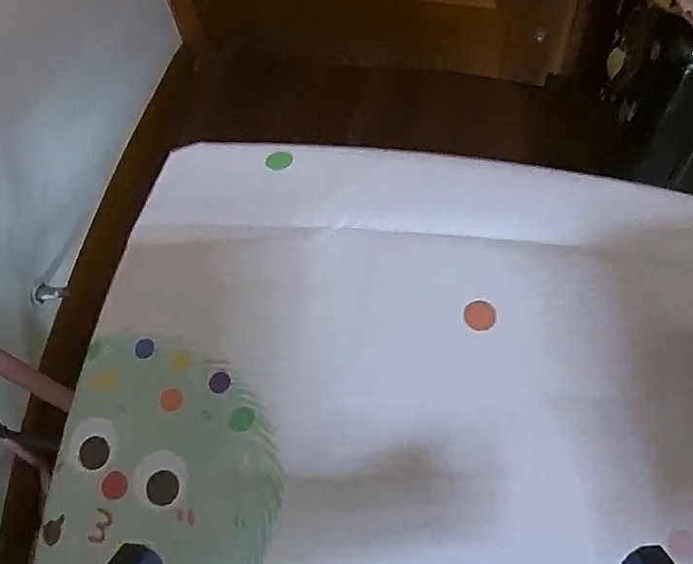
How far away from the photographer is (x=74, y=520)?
0.20 m

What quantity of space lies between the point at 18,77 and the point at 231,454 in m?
0.87

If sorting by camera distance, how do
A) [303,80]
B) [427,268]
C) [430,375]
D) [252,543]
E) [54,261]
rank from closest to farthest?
[252,543] → [430,375] → [427,268] → [54,261] → [303,80]

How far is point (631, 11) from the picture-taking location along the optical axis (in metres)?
0.87

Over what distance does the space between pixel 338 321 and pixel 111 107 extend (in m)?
1.05

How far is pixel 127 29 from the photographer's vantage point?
1089 millimetres

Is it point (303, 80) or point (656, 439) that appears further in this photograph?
point (303, 80)

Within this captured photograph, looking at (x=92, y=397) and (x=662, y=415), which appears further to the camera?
(x=92, y=397)

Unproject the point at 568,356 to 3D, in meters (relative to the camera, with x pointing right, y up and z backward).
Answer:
(0.082, -0.026, -0.207)

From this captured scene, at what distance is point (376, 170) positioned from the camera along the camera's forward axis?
262mm

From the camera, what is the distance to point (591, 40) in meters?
1.10

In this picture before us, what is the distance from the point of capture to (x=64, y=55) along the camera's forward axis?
2.988 feet

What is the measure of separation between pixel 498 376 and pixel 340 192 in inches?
4.16

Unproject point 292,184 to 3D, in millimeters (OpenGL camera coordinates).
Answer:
(-24, 44, -263)

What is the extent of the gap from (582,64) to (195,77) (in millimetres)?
880

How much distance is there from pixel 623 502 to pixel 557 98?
119.6 centimetres

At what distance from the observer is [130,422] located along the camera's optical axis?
0.699 feet

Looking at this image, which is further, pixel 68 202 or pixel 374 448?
pixel 68 202

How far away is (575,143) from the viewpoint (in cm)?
114.0

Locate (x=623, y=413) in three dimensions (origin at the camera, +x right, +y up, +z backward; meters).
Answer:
(0.100, -0.045, -0.194)

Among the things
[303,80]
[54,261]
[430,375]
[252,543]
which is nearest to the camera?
[252,543]

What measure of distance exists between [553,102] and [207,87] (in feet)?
2.54

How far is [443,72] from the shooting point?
1278 mm
